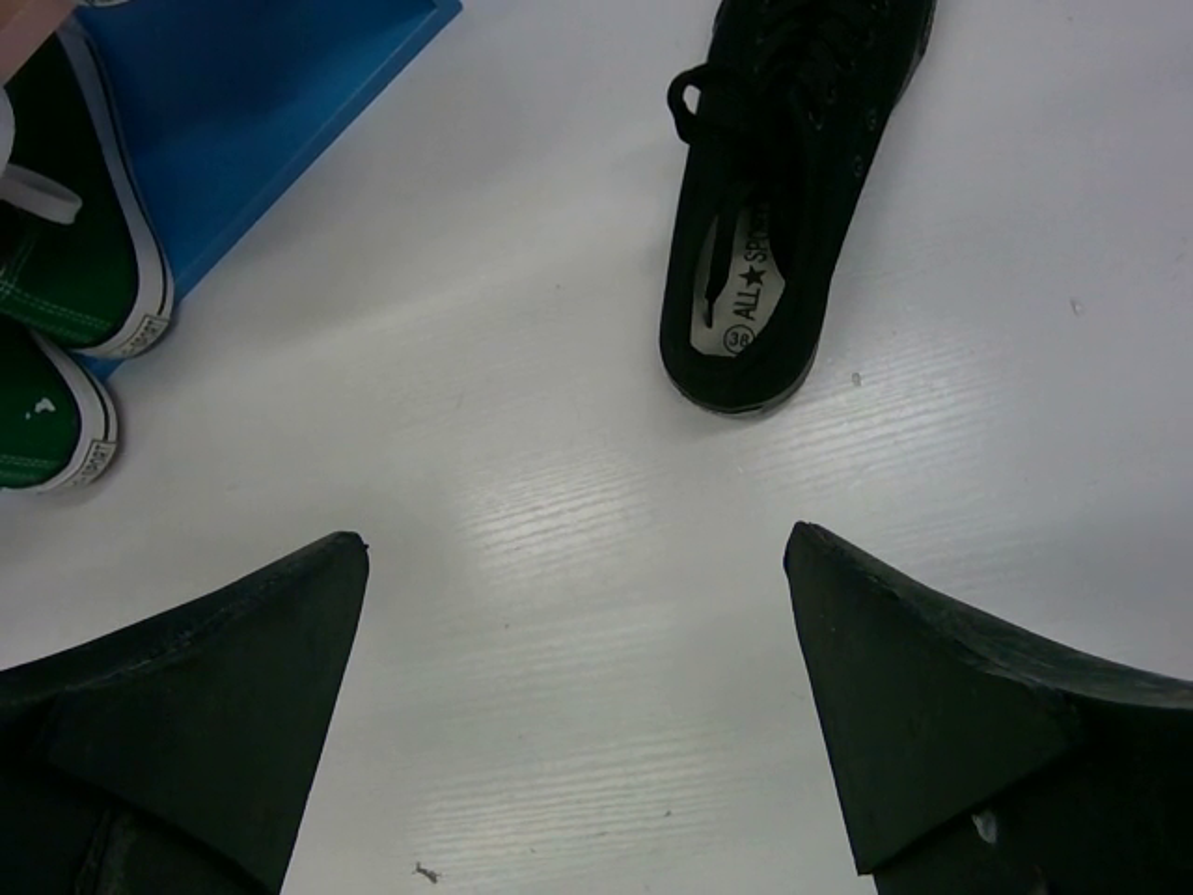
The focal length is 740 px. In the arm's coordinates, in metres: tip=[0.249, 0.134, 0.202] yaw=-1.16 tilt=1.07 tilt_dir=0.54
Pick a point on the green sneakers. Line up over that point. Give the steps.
Green sneakers: at (66, 282)
Spot straight below the gripper: (687, 568)
Error right in the image ≈ -0.270 m
Error up in the image ≈ 0.131 m
Image right, in the arm's axes = (cos(yaw), sin(yaw)) = (cos(-1.16), sin(-1.16)) = (0.399, -0.917)
Image up, in the arm's axes = (-sin(yaw), cos(yaw)) = (0.917, 0.399)
Move = error right × image right + error up × image up = -0.270 × (0.399, -0.917) + 0.131 × (0.917, 0.399) = (0.012, 0.300) m
Goal = tip + move = (0.249, 0.134) + (0.012, 0.300) = (0.261, 0.434) m
Distance to move = √(0.012² + 0.300²) = 0.300 m
Lined up to begin with (within 0.02 m)? 0.300 ≥ 0.02, so no
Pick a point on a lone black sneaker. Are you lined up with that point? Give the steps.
Lone black sneaker: at (793, 187)
Spot straight below the gripper: (687, 568)
Error right in the image ≈ 0.053 m
Error up in the image ≈ 0.136 m
Image right, in the arm's axes = (cos(yaw), sin(yaw)) = (cos(-1.16), sin(-1.16)) = (0.399, -0.917)
Image up, in the arm's axes = (-sin(yaw), cos(yaw)) = (0.917, 0.399)
Move = error right × image right + error up × image up = 0.053 × (0.399, -0.917) + 0.136 × (0.917, 0.399) = (0.146, 0.006) m
Goal = tip + move = (0.249, 0.134) + (0.146, 0.006) = (0.395, 0.140) m
Distance to move = √(0.146² + 0.006²) = 0.146 m
Lined up (within 0.02 m)? 0.146 ≥ 0.02, so no
